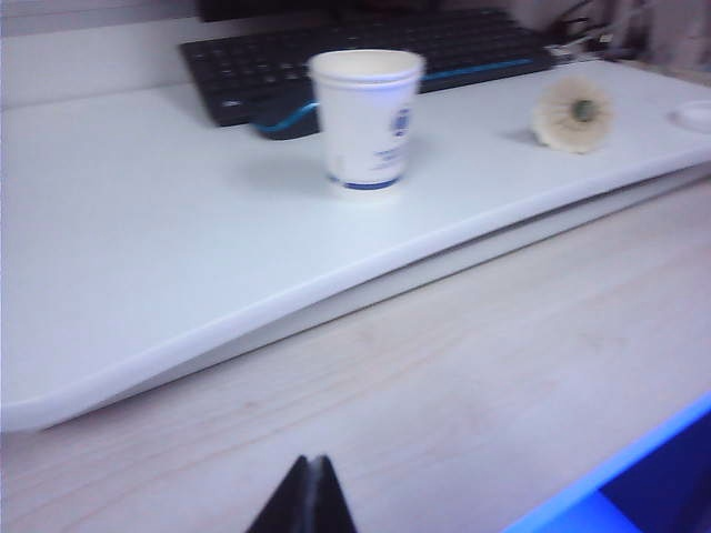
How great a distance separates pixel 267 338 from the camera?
29.9 centimetres

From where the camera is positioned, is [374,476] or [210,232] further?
[210,232]

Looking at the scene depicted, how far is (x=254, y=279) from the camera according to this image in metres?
0.281

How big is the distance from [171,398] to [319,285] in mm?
101

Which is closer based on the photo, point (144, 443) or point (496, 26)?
point (144, 443)

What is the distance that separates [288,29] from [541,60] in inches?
12.02

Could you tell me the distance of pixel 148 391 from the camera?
0.281 meters

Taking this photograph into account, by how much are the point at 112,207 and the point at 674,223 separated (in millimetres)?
432

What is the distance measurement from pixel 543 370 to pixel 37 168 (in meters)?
0.398

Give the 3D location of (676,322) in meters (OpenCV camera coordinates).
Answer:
(0.197, 0.035, 0.321)

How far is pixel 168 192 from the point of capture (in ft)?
1.190

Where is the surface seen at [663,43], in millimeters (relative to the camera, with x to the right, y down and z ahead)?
(426, -320, 720)

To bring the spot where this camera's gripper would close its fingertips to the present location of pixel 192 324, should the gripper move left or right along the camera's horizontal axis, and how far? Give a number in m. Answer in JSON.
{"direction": "left", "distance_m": 0.076}

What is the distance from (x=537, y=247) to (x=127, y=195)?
30.6 cm

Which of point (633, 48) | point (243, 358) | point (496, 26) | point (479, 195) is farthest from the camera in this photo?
point (633, 48)

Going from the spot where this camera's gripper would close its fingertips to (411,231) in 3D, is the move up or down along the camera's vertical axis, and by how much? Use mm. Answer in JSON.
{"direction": "up", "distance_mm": 61}

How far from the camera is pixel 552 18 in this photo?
0.804 meters

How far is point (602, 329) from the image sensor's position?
0.317 meters

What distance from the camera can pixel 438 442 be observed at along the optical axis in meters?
0.252

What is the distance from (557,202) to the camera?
370 mm

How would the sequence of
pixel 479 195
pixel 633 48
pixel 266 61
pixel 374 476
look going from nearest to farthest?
pixel 374 476 < pixel 479 195 < pixel 266 61 < pixel 633 48

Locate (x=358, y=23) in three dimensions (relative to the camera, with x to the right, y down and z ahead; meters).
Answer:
(-0.008, -0.286, 0.594)

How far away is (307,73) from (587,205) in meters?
0.299

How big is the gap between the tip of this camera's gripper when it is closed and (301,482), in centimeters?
0.7

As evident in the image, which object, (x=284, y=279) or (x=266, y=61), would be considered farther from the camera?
(x=266, y=61)

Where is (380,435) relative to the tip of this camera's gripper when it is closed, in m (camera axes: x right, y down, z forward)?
(0.017, 0.047, 0.161)

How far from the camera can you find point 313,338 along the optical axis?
0.313m
